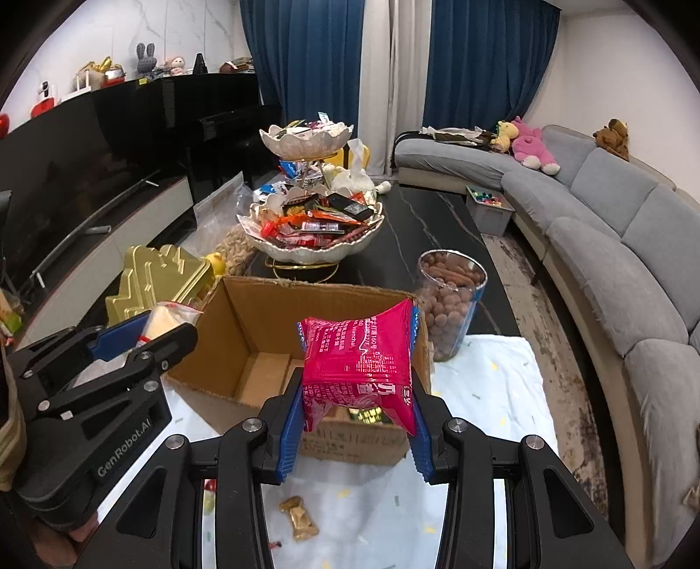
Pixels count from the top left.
Which is nearer to the camera, would you say: point (435, 140) or the pink snack bag at (359, 359)? -> the pink snack bag at (359, 359)
Which is farther from the spot the photo was taken from, point (407, 289) or point (356, 528)? -> point (407, 289)
For this image, is point (404, 173) less than 100 cm away from the camera? Answer yes or no. -> no
Looking at this photo, would you say point (468, 337) is nearer to the camera than point (338, 307)? Answer yes or no. -> no
